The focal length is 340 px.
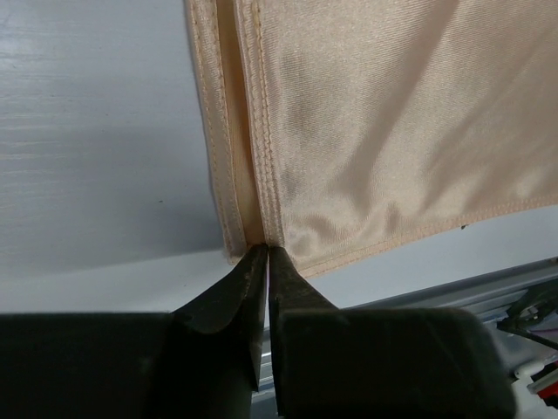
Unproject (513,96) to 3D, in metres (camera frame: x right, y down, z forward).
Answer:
(0.100, -0.051, 0.146)

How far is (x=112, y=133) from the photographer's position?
98 mm

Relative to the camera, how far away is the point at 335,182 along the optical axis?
0.143 m

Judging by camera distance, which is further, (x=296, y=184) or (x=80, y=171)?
(x=296, y=184)

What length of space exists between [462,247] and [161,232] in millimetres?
194

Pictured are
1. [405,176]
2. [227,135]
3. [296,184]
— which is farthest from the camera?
[405,176]

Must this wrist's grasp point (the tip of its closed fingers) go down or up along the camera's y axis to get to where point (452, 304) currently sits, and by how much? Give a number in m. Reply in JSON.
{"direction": "down", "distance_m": 0.064}

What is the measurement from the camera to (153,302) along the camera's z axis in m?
0.159

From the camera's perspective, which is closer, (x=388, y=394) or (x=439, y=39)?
(x=388, y=394)

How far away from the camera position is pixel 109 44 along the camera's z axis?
83 mm

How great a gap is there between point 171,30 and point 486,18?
106 mm

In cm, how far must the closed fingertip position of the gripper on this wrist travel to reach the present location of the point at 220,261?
2.3

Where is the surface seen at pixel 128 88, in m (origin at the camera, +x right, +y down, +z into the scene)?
(-0.041, -0.034, 0.091)

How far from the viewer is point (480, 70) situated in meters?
0.132

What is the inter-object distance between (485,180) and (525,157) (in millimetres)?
22

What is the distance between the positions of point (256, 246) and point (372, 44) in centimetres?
8.4

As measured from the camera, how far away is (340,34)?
10.4 centimetres

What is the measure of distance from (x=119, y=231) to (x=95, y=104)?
0.163ft

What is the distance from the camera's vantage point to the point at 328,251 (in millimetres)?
169

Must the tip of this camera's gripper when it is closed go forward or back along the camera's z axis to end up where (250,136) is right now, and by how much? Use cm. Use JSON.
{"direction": "back", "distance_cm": 3.6}

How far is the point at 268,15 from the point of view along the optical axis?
92 mm

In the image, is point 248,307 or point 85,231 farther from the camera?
point 85,231

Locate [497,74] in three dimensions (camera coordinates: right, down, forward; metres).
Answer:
(0.087, -0.056, 0.136)

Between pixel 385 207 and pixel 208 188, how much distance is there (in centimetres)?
8.8

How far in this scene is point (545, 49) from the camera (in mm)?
133

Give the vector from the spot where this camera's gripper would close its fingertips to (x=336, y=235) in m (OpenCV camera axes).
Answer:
(0.032, -0.006, 0.014)

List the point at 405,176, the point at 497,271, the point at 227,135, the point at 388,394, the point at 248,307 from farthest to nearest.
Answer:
the point at 497,271 > the point at 405,176 > the point at 227,135 > the point at 248,307 > the point at 388,394
